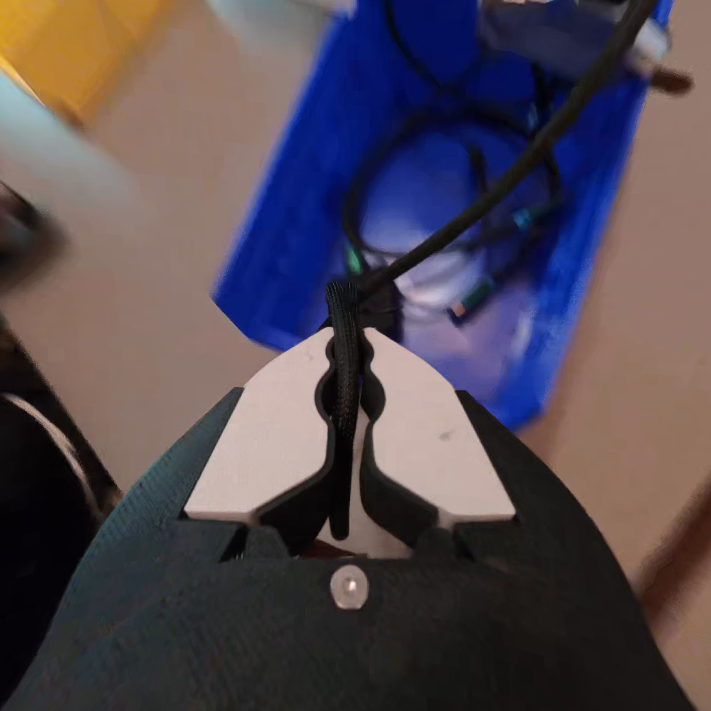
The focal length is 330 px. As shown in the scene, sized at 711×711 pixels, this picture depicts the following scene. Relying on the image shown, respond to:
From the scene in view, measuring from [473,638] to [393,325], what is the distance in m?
0.238

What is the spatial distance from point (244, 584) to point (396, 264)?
0.506 feet

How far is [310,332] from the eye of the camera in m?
0.319

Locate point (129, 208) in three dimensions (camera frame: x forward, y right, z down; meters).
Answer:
(0.424, -0.292, -0.188)

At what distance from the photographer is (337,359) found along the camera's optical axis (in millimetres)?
112

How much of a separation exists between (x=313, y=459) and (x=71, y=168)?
0.640 meters

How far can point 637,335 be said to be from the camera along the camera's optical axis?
0.815ft

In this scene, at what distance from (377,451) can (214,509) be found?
35 mm

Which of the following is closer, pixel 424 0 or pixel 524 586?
pixel 524 586

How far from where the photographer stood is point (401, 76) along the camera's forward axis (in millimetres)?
319

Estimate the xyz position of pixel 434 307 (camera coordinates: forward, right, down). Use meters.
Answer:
(0.291, 0.067, -0.041)

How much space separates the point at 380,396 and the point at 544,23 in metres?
0.216

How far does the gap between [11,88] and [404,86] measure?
718 mm

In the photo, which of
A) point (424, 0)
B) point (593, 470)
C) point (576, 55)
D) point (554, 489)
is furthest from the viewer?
point (424, 0)

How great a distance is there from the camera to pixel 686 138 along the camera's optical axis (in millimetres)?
270

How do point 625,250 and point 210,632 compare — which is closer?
point 210,632

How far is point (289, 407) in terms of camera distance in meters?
0.088

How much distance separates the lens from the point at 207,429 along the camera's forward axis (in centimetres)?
8.1

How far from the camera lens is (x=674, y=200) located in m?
0.262

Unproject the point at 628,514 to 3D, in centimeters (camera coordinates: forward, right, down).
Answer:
(22.7, 18.1, 10.6)

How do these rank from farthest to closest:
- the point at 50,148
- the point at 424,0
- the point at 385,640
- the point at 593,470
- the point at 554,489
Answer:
the point at 50,148, the point at 424,0, the point at 593,470, the point at 554,489, the point at 385,640

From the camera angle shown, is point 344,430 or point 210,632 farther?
point 344,430

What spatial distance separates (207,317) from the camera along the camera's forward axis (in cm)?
35.6
